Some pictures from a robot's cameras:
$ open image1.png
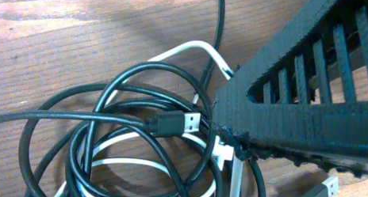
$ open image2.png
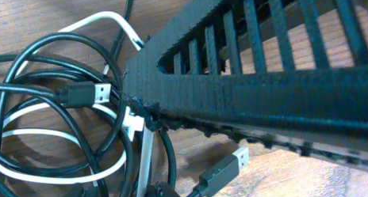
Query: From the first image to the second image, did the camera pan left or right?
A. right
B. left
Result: A. right
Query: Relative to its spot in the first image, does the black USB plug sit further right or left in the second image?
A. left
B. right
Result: A. left
